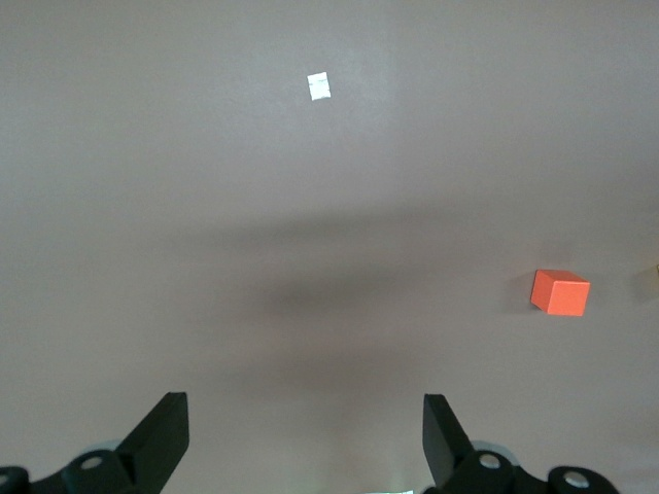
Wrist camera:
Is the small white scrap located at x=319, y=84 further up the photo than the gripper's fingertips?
Yes.
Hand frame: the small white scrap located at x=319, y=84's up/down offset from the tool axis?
Shift 24 cm up to line up.
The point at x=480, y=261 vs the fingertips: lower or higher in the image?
In the image, the point at x=480, y=261 appears higher than the fingertips.
